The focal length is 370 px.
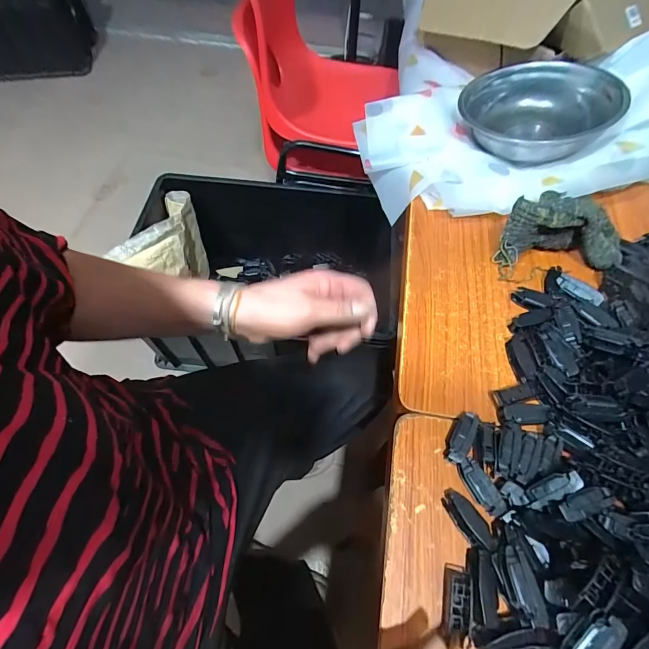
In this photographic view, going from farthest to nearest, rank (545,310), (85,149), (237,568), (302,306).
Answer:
1. (85,149)
2. (237,568)
3. (545,310)
4. (302,306)

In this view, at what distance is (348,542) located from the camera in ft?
2.62

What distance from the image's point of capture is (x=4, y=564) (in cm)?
28.1

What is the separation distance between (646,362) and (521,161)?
0.31 meters

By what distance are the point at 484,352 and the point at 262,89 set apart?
728 millimetres

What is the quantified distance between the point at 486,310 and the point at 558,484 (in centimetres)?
18.8

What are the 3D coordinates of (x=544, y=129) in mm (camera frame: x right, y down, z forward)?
(331, -294, 554)

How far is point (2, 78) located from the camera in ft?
4.63

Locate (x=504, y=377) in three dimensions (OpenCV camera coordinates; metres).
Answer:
(0.185, 0.055, 0.378)

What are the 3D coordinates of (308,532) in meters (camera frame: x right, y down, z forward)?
(-0.035, 0.458, 0.810)

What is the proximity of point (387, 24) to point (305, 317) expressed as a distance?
112.6 centimetres

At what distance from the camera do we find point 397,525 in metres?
0.31

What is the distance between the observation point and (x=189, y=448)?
409 mm

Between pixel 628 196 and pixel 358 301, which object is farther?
pixel 628 196

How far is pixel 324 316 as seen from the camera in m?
0.33

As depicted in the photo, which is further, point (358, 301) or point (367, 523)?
point (367, 523)

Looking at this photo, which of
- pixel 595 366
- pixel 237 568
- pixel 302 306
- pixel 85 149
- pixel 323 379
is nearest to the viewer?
pixel 302 306

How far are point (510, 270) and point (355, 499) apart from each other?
617 millimetres

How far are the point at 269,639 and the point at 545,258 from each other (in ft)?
2.50

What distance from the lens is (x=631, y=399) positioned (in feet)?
1.08

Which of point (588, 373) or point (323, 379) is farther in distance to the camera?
point (323, 379)

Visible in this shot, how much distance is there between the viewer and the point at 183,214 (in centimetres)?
85.8

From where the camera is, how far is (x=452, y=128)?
1.800ft
